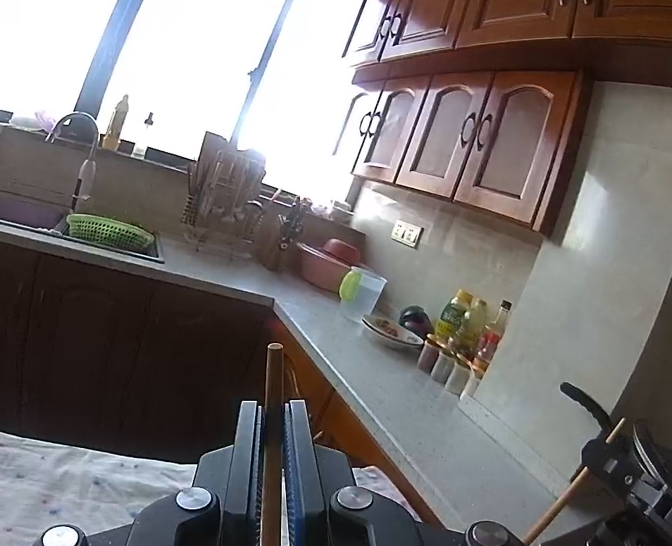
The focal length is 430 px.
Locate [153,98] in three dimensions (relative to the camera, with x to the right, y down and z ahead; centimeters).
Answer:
(-73.1, -74.3, 159.0)

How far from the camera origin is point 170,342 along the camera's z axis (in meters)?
1.25

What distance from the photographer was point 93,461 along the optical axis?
44.9 cm

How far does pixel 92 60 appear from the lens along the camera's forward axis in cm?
142.7

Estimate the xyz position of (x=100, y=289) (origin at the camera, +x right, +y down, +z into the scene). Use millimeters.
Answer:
(-668, 41, 1111)

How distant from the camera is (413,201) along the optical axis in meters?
1.83

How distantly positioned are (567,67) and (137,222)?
1610mm

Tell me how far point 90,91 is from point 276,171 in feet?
2.95

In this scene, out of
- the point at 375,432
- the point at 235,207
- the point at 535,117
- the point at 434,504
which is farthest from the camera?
the point at 235,207

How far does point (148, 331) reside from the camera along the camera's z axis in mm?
1207

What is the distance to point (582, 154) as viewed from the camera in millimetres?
920

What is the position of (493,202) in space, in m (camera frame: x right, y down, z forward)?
(0.429, -0.192, 1.116)

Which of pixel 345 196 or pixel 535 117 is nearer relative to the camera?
pixel 535 117

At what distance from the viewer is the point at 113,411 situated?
1207mm

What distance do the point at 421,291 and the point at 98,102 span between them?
151.1cm

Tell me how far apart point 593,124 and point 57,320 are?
1.54 meters

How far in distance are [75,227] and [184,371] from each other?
0.58 meters

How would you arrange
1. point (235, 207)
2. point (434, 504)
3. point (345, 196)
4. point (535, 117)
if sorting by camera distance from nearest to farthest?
point (434, 504), point (535, 117), point (235, 207), point (345, 196)

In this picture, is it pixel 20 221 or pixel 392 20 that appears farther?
pixel 392 20

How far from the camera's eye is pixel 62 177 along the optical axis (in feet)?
4.72

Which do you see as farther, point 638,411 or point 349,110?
point 349,110

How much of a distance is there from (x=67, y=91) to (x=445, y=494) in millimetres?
1862

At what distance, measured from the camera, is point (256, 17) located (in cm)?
168.6
